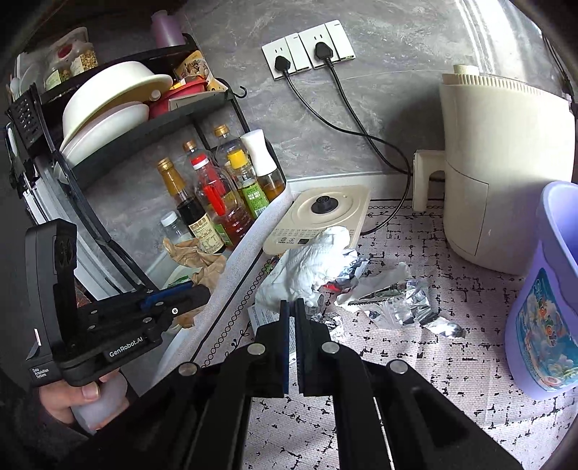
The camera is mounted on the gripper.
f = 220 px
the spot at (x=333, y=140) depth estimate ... 42.7 cm
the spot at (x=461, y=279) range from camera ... 23.7 cm
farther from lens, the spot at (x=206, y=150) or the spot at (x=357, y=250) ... the spot at (x=206, y=150)
